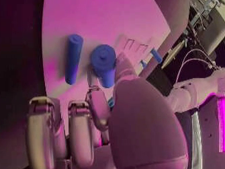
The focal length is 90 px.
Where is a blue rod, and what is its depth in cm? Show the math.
Position in the image: (72, 58)
Opposite edges: (69, 84), (76, 34)
Size in the image = √((76 − 69)² + (84 − 34)²) = 50 px
Real size ≈ 4.8 cm
Depth = focal length × real size ÷ size in the image = 90 × 4.8 ÷ 50 = 8.6 cm
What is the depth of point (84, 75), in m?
0.138
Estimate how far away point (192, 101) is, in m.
0.320
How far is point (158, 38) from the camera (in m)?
0.246
